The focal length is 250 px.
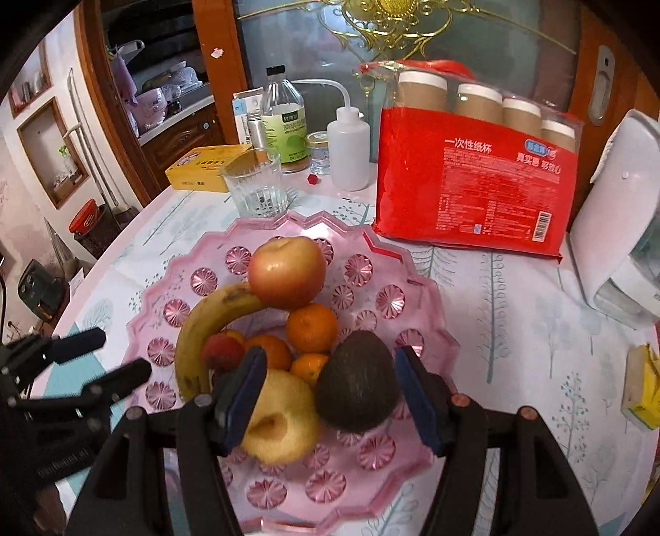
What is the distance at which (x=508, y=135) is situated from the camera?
0.18 metres

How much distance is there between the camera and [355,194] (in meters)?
0.37

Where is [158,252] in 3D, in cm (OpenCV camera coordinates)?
(-27.5, -5.1, 33.2)

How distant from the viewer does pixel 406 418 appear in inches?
5.85

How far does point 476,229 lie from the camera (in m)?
0.25

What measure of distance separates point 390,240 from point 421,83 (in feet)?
0.64

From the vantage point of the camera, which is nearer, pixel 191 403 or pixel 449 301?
pixel 191 403

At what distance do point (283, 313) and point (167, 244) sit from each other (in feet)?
0.82

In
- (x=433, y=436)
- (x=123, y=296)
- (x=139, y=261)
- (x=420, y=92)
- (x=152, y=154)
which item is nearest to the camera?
(x=433, y=436)

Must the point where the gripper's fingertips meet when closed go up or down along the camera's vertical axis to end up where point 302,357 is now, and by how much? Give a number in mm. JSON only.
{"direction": "down", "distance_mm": 24}

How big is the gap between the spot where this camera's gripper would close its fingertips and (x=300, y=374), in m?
0.07

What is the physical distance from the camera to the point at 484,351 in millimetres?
218

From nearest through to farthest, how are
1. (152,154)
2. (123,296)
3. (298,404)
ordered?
(298,404)
(123,296)
(152,154)

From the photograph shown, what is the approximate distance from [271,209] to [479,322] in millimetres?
299

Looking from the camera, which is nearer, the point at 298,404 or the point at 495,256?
the point at 298,404

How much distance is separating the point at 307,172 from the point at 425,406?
41.9 cm

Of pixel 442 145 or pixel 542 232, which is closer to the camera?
pixel 442 145

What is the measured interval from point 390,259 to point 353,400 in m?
0.12

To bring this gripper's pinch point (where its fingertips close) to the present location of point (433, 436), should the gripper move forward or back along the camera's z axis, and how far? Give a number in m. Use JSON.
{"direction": "back", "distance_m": 0.064}

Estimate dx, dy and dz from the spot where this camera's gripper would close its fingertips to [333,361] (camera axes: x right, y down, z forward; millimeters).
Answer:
(1, 14, 29)

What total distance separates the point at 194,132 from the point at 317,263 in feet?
4.69

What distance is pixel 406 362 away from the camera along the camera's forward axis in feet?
0.33

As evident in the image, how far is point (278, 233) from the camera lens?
25.0 cm

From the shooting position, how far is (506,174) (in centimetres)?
20.8

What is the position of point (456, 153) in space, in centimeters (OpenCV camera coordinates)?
(12.7, -13.3, 20.9)

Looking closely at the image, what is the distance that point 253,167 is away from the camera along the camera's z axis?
1.410 feet

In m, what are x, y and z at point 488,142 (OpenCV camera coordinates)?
(0.163, -0.147, 0.194)
